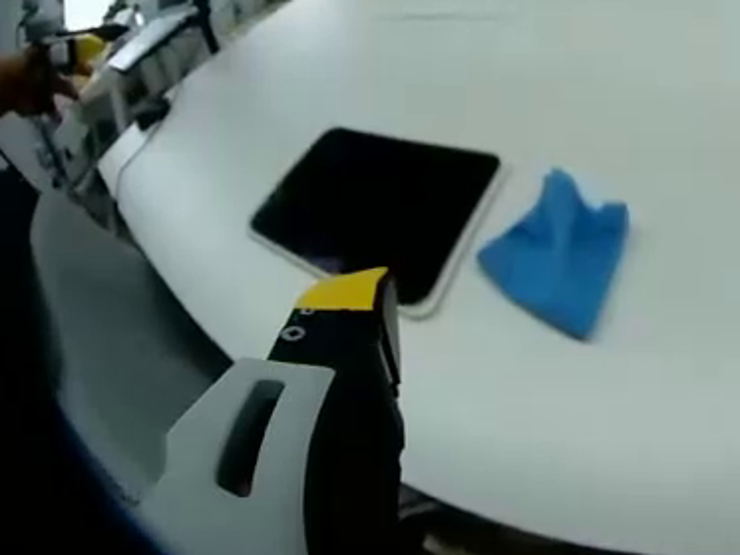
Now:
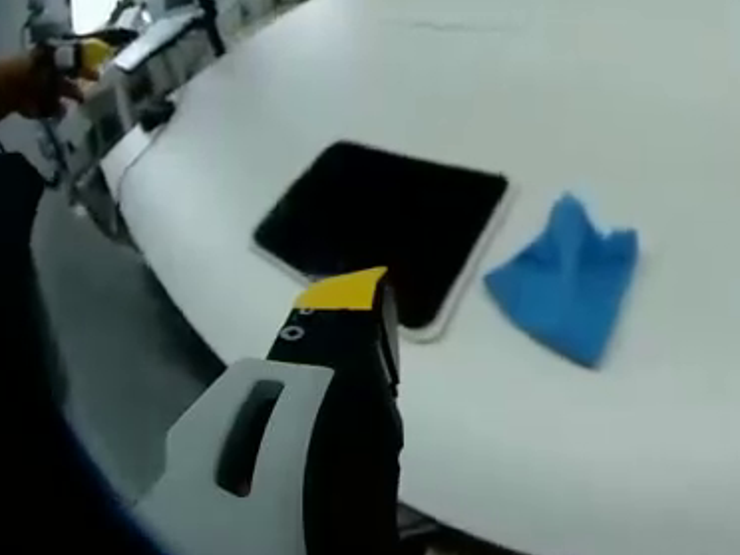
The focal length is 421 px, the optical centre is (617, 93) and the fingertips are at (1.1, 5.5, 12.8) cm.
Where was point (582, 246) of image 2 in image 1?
[574, 222]
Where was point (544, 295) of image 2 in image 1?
[536, 270]
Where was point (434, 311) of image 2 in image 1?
[429, 287]
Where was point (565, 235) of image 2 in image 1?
[557, 211]
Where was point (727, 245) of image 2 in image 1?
[716, 222]
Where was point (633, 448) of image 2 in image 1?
[627, 424]
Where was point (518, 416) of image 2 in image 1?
[512, 391]
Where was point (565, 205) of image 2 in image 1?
[557, 180]
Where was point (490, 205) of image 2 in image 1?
[483, 184]
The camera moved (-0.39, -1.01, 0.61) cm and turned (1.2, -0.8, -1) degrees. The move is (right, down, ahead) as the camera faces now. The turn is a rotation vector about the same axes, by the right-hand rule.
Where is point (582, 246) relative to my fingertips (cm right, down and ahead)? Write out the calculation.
In image 1: (574, 222)
Lens distortion: too large to triangulate
Depth by eye ~ 26.7 cm
Right of the camera ~ -2.3 cm
Down from the camera ~ 10.2 cm
From the fingertips = (right, down, depth) - fingertips = (-2.3, 10.2, 26.7) - (1.1, 5.5, 12.8) = (-3.4, 4.7, 13.9) cm
Between the fingers? no
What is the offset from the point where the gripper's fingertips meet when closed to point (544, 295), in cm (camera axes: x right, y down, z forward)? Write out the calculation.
In image 1: (536, 270)
Lens distortion: too large to triangulate
Depth by eye ~ 24.1 cm
Right of the camera ~ -4.6 cm
Down from the camera ~ 12.7 cm
From the fingertips = (right, down, depth) - fingertips = (-4.6, 12.7, 24.1) - (1.1, 5.5, 12.8) = (-5.7, 7.2, 11.3) cm
Between the fingers? no
